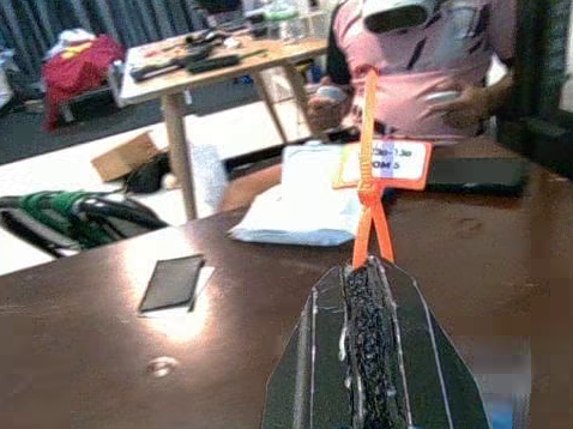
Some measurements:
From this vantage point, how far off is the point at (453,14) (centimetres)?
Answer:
96.7
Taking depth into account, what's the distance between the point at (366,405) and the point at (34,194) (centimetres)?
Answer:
82.0
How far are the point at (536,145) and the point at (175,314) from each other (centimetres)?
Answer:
78.3
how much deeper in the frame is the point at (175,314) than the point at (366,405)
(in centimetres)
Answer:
42.0
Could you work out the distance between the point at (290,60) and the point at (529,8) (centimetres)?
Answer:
63.6
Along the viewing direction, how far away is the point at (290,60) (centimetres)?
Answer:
134.7
